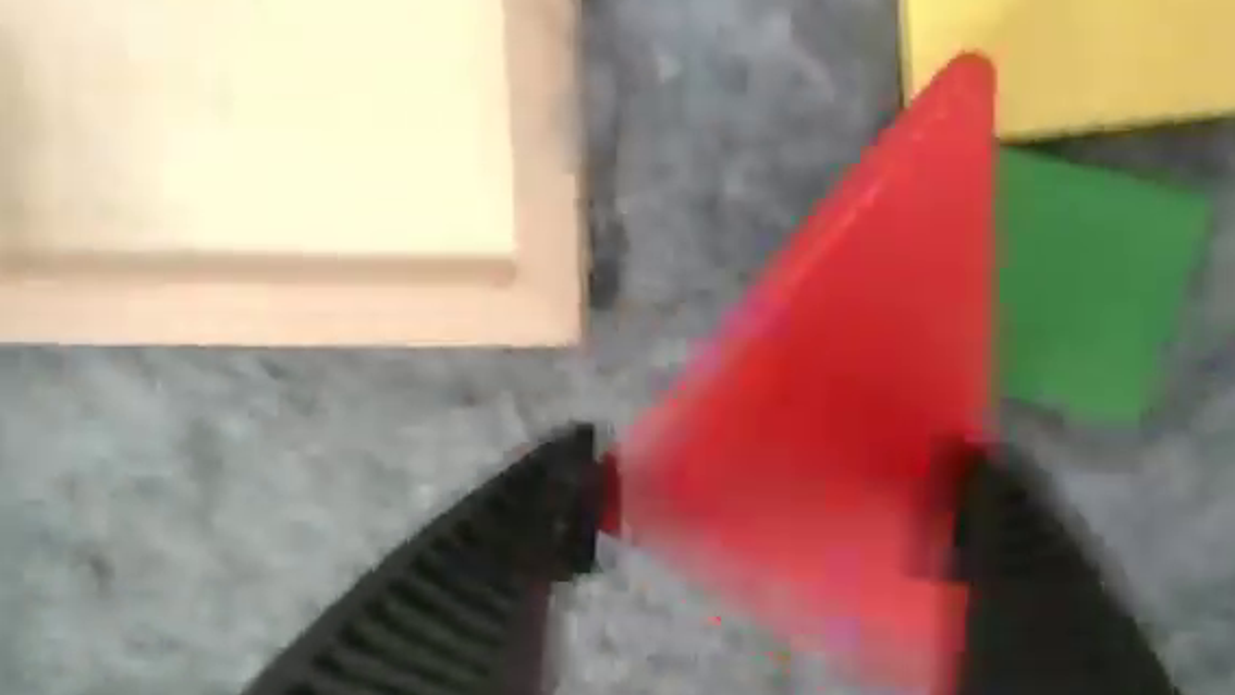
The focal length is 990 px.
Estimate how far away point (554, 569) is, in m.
0.103
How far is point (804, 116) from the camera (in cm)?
15.2
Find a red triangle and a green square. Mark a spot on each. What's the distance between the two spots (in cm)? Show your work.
Red triangle: pixel (780, 482), depth ≈ 11.8 cm
Green square: pixel (1101, 247), depth ≈ 14.8 cm
Gap across the image ≈ 5.9 cm
Depth gap = 14.8 − 11.8 = 3.0 cm
Straight-line distance = √(gap across the image² + depth gap²) = √(5.9² + 3.0²) = 6.6 cm
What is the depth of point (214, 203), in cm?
15.7
